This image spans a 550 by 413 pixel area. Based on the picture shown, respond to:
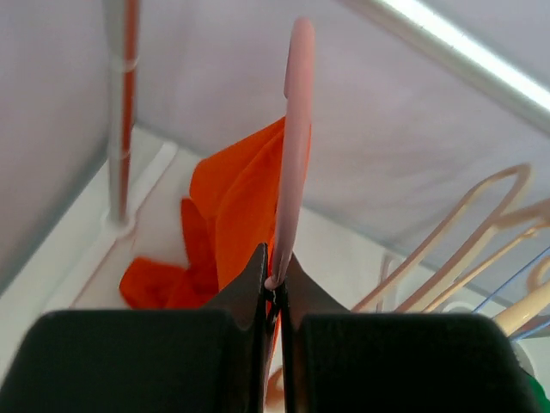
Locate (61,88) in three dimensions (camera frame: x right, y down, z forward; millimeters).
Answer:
(-274, -153, 420)

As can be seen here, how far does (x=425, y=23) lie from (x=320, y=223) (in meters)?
0.436

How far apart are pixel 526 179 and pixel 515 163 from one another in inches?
1.60

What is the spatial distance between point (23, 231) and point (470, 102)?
2.168ft

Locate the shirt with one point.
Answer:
[235,214]

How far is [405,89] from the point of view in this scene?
0.443 meters

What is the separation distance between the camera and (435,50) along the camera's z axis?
1.281 feet

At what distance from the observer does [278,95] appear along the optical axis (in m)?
0.512

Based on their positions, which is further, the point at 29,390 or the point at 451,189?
the point at 451,189

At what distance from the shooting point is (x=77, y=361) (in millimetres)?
31

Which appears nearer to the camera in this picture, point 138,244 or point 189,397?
point 189,397

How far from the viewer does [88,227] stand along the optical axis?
561 millimetres

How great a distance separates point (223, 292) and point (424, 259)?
2.552 ft

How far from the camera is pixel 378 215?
691 millimetres

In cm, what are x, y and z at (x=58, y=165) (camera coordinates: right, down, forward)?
(-34.1, -6.7, 51.5)

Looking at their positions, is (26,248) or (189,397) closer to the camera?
(189,397)

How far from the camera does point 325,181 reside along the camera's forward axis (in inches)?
25.52

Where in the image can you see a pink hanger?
(297, 130)

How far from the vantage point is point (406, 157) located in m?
0.539
